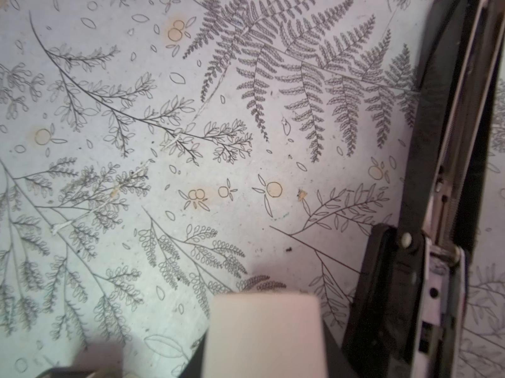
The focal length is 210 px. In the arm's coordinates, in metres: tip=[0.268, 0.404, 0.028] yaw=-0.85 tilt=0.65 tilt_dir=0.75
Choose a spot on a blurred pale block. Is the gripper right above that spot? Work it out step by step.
Blurred pale block: pixel (264, 334)
Spot straight below the gripper: (266, 304)
Error right in the picture ~ 0.000 m
Error up in the picture ~ 0.003 m
Picture right, in the arm's axes = (cos(yaw), sin(yaw)) = (cos(-0.85), sin(-0.85)) = (0.660, -0.751)
Picture up, in the arm's axes = (-sin(yaw), cos(yaw)) = (0.751, 0.660)
Move = error right * picture right + error up * picture up = 0.000 * (0.660, -0.751) + 0.003 * (0.751, 0.660) = (0.002, 0.002) m
New position = tip + move = (0.268, 0.404) + (0.002, 0.002) = (0.270, 0.406) m
Length of the move = sqrt(0.002**2 + 0.002**2) = 0.003 m
Lined up (within 0.02 m)? 0.003 < 0.02, so yes
